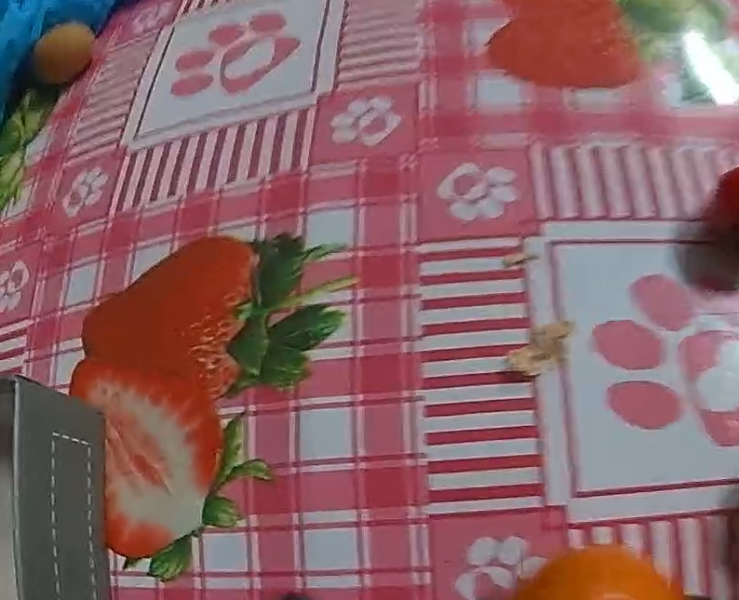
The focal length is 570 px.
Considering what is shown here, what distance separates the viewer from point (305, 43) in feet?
0.609

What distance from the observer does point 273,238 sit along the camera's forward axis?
0.153 metres

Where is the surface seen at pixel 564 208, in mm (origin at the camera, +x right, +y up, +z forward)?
(48, 25, 140)

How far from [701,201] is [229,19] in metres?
0.179

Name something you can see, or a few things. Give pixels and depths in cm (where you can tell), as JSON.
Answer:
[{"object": "grey-walled white box", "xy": [60, 560], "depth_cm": 10.7}, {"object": "blue glove", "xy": [14, 48]}]

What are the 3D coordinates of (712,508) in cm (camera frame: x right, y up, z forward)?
(7.5, -4.3, 10.3)

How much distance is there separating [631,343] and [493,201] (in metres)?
0.050

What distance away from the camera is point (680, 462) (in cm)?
10.9

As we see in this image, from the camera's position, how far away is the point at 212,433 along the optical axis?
136 millimetres

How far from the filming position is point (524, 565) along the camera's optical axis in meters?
0.108

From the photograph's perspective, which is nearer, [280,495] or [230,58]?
[280,495]

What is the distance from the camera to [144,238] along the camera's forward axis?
0.165 meters

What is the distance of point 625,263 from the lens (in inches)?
5.14

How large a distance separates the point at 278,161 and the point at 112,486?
99mm

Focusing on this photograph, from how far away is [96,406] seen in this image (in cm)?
14.7

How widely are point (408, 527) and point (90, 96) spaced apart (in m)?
0.204

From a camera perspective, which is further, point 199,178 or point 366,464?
point 199,178
